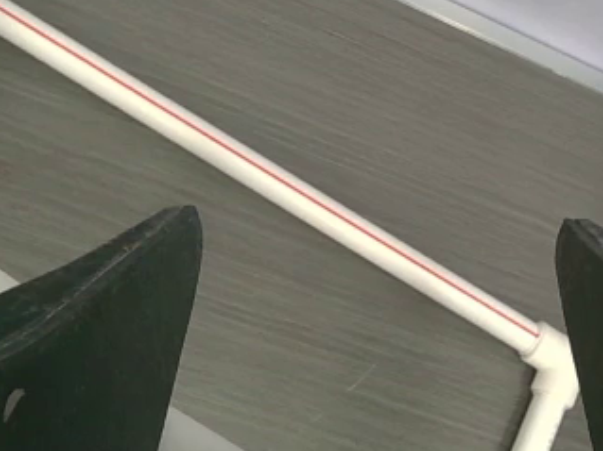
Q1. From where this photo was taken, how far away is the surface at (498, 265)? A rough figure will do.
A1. The distance between the lens and the surface at (498, 265) is 23 inches.

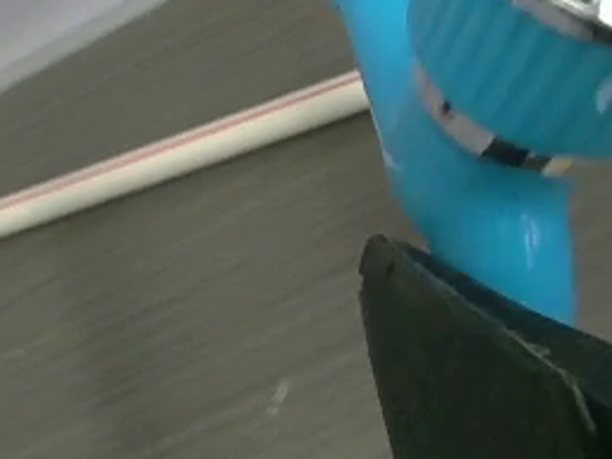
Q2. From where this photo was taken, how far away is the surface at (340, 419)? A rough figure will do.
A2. The distance between the lens and the surface at (340, 419) is 21 inches.

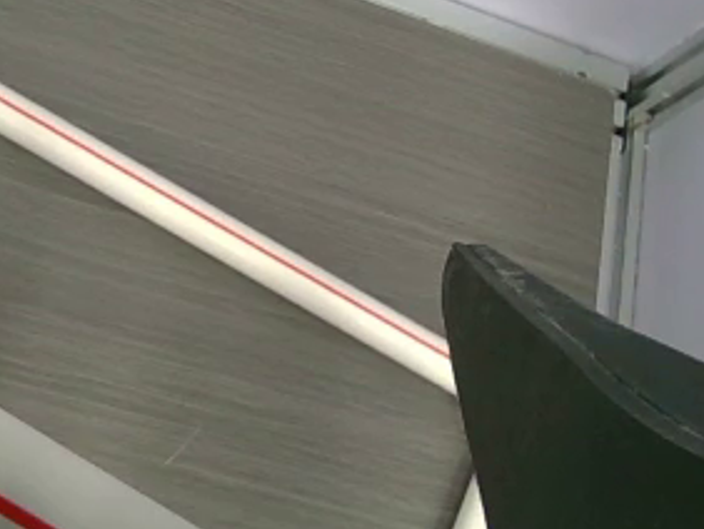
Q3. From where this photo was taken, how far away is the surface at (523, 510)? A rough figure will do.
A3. The distance between the lens and the surface at (523, 510) is 5 inches.

